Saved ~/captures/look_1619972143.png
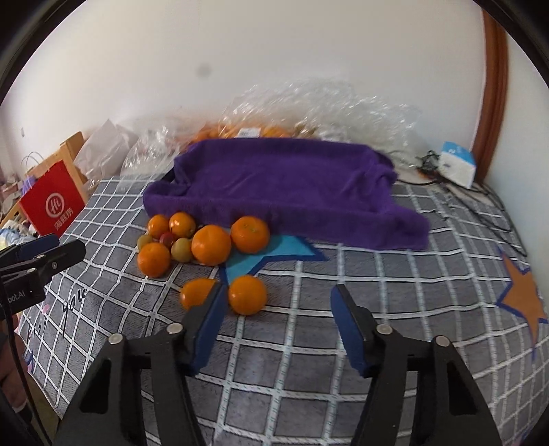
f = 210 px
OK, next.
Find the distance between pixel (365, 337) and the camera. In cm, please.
6.8
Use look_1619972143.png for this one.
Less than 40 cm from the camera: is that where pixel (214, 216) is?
Yep
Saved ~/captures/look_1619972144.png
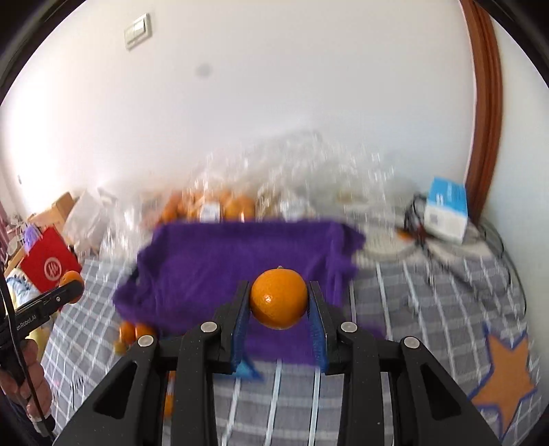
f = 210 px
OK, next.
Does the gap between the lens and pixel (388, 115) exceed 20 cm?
Yep
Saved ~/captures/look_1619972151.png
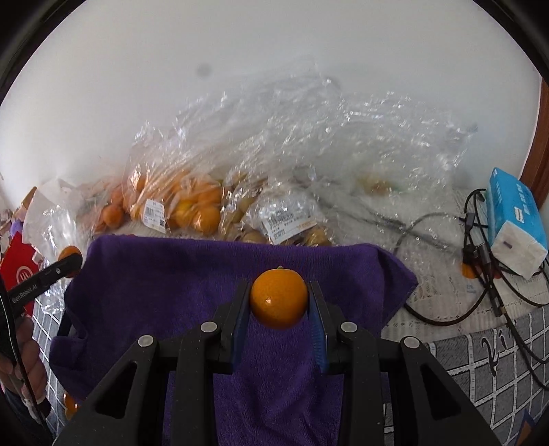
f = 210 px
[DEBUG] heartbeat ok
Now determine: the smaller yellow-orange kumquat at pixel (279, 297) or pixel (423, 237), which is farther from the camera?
pixel (423, 237)
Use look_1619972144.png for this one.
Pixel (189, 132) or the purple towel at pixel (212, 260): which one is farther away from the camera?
pixel (189, 132)
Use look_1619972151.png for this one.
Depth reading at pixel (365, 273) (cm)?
14.3
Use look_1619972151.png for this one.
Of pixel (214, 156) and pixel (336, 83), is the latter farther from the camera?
Nope
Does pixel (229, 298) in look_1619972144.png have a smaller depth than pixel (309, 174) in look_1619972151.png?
Nope
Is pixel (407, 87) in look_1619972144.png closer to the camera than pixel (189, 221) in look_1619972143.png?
Nope
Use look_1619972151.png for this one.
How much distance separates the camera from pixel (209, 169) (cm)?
24.4
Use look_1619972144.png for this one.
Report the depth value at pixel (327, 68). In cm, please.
30.9
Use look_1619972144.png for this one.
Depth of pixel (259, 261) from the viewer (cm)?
32.4
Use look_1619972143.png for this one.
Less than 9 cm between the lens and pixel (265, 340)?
Nope
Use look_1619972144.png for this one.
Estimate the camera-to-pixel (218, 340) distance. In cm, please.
7.3
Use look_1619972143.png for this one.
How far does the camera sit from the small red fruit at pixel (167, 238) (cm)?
22.2
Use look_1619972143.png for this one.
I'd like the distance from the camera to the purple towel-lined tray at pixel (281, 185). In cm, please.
30.6
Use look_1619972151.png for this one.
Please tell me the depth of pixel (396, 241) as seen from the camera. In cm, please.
18.6
